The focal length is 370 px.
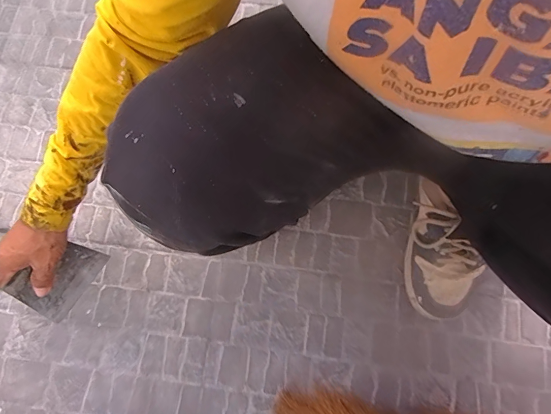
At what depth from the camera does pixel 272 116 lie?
0.731 ft

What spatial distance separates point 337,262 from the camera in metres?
0.593

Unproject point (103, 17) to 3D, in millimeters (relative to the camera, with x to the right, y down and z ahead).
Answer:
(-157, -173, 327)

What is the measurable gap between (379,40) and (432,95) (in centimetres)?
4.7

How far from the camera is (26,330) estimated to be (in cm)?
54.6

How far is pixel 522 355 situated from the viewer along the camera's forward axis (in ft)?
1.915

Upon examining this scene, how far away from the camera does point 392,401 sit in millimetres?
554

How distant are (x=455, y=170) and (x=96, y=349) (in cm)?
54.4

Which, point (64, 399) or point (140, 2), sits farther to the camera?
point (64, 399)

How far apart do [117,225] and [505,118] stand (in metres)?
0.541

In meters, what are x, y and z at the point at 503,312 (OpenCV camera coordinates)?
(0.345, 0.161, 0.597)

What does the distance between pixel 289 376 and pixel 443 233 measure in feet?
0.999

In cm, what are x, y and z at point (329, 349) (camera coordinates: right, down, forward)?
(8.0, 21.4, 56.6)

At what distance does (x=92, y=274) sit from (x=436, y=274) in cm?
49.3

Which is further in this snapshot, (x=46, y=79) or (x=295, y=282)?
(x=46, y=79)

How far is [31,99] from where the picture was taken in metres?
0.645

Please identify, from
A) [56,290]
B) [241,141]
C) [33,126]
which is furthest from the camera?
[33,126]

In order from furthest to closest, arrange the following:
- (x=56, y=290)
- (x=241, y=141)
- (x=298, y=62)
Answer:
(x=56, y=290), (x=298, y=62), (x=241, y=141)

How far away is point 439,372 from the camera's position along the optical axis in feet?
1.887

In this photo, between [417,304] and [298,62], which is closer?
[298,62]

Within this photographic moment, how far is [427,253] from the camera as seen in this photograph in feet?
1.828

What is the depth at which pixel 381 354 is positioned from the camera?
1.870 feet

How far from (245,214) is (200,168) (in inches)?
1.64
